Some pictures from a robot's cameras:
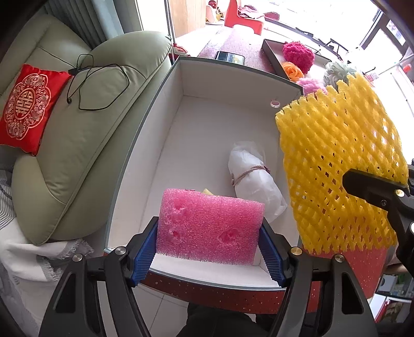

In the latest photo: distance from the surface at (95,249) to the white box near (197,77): 86 cm
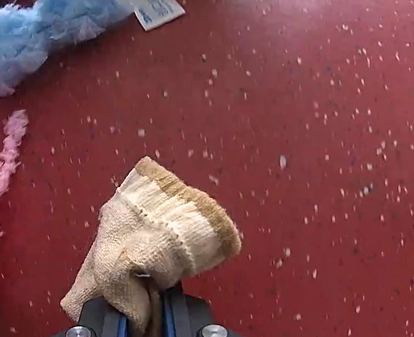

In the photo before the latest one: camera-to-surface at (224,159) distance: 25 cm
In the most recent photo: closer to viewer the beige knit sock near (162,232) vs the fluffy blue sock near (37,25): The beige knit sock
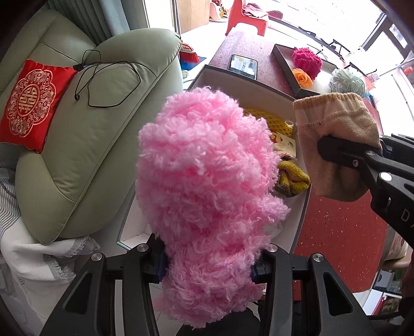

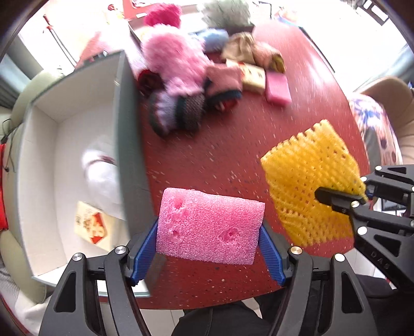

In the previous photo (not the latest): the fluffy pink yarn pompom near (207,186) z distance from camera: 6 cm
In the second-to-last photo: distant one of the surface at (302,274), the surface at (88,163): The surface at (88,163)
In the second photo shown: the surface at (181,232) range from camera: 9 cm
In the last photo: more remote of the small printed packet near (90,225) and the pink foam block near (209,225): The small printed packet
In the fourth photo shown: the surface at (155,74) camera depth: 21 cm
